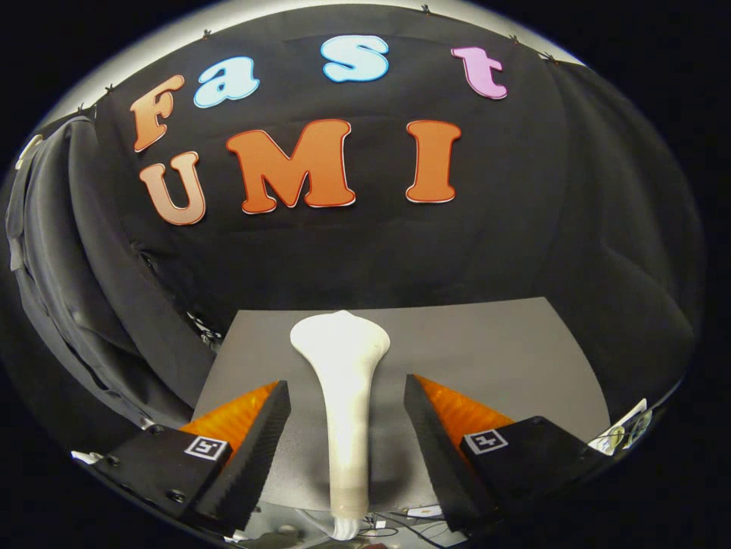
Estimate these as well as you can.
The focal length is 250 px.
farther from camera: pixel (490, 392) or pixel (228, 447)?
pixel (490, 392)

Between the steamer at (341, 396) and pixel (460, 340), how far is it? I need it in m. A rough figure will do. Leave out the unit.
0.20

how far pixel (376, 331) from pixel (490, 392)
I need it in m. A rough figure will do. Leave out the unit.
0.19

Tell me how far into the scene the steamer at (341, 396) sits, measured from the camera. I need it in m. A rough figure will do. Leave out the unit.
0.23

